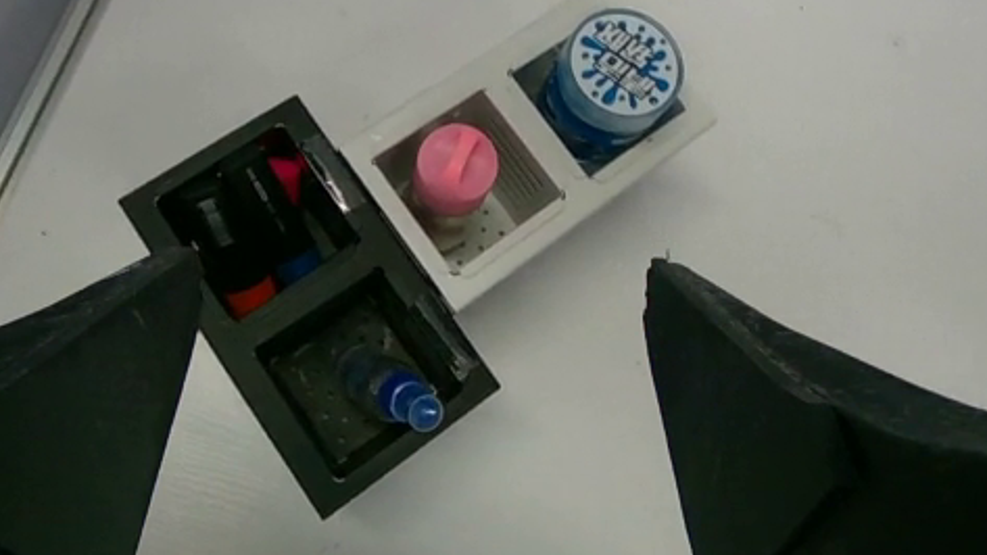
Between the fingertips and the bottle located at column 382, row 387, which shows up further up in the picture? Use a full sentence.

In the picture, the fingertips appear further up.

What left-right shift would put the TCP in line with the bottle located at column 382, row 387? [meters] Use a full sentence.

Lining my fingers up with the bottle located at column 382, row 387 takes a sideways move of 0.029 meters left.

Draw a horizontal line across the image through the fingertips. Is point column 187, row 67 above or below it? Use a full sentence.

Point column 187, row 67 appears above the fingertips in the image.

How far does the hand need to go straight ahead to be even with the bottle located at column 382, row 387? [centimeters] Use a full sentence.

The axial distance from the jaws to the bottle located at column 382, row 387 is 9.8 centimeters.

